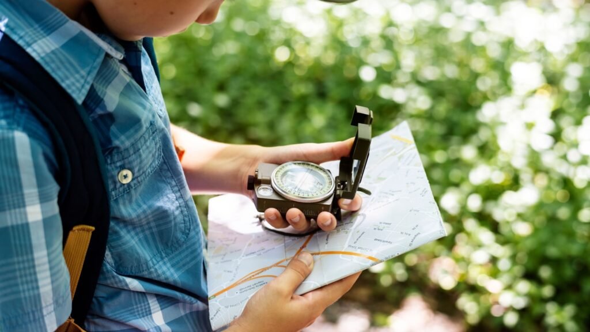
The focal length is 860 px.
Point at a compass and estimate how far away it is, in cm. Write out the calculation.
Position in the image: (314, 178)
Endpoints: (256, 208), (370, 146)
Span in pixels = sqrt((370 - 256)^2 + (208 - 146)^2) = 130 px
Real span ≈ 10.5 cm
Distance from the camera = focal length * real span / span in pixels = 860 * 10.5 / 130 = 69.5 cm
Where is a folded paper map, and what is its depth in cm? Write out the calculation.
Position in the image: (333, 250)
Endpoints: (207, 280), (428, 188)
Span in pixels = sqrt((428 - 207)^2 + (280 - 188)^2) = 239 px
Real span ≈ 19.5 cm
Distance from the camera = focal length * real span / span in pixels = 860 * 19.5 / 239 = 70.2 cm
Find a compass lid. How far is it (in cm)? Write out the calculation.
Position in the image: (356, 155)
Endpoints: (344, 197), (367, 108)
Span in pixels = sqrt((367 - 344)^2 + (197 - 108)^2) = 92 px
Real span ≈ 7.5 cm
Distance from the camera = focal length * real span / span in pixels = 860 * 7.5 / 92 = 70.1 cm
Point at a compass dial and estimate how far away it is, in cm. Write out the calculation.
Position in the image: (302, 182)
Endpoints: (271, 176), (333, 187)
Span in pixels = sqrt((333 - 271)^2 + (187 - 176)^2) = 63 px
Real span ≈ 5.2 cm
Distance from the camera = focal length * real span / span in pixels = 860 * 5.2 / 63 = 71.0 cm
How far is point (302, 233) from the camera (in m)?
0.718
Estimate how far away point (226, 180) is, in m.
0.770
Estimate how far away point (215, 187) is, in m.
0.776
